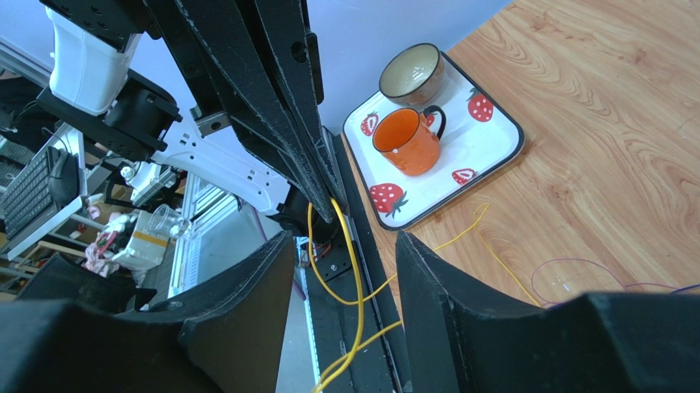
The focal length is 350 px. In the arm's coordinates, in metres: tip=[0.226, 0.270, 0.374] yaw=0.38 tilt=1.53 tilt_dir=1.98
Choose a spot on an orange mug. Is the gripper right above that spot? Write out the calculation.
Orange mug: at (409, 157)
Where the gripper would land: (532, 371)
Error right in the image ≈ -0.083 m
Error up in the image ≈ 0.318 m
Image right, in the arm's axes = (cos(yaw), sin(yaw)) = (cos(0.38), sin(0.38)) = (0.929, 0.371)
Image up, in the arm's axes = (-sin(yaw), cos(yaw)) = (-0.371, 0.929)
Move = error right × image right + error up × image up = -0.083 × (0.929, 0.371) + 0.318 × (-0.371, 0.929) = (-0.195, 0.265) m
New position = tip + move = (0.226, 0.270) + (-0.195, 0.265) = (0.031, 0.535) m
Distance to move = √((-0.195)² + 0.265²) = 0.329 m
Lined up (within 0.02 m)? 0.329 ≥ 0.02, so no
